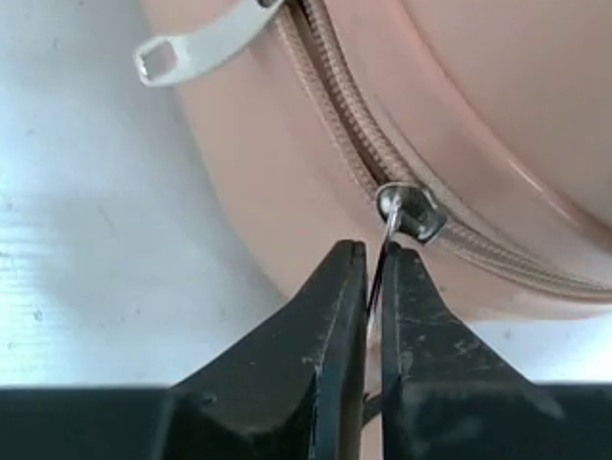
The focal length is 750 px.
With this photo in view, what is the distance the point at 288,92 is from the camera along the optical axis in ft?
0.578

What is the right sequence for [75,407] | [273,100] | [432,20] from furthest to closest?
[273,100], [432,20], [75,407]

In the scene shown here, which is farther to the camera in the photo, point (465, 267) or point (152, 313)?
point (152, 313)

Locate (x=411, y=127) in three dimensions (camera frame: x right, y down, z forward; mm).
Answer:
(22, -21, 151)

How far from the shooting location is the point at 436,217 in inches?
6.16

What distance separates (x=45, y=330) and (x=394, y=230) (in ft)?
0.387

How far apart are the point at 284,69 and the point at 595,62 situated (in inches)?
2.79

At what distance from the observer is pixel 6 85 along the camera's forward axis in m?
0.246

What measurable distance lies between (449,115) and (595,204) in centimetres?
3.6

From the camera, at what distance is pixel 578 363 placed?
0.302 metres

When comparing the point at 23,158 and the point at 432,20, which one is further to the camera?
the point at 23,158

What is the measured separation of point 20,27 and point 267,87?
114mm

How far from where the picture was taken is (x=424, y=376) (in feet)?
0.269

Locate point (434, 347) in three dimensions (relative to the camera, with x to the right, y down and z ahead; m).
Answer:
(0.016, 0.014, 0.091)

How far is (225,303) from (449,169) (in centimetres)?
12.0

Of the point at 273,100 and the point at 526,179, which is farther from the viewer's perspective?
the point at 273,100

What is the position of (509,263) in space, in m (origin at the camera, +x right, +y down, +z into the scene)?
(0.046, 0.008, 0.167)

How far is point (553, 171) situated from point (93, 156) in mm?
157

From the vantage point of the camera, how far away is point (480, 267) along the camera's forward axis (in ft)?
0.557

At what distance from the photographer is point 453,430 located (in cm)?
3.3

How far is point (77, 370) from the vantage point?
0.744ft

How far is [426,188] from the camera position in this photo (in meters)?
0.156

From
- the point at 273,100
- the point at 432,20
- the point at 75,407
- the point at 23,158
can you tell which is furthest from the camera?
the point at 23,158
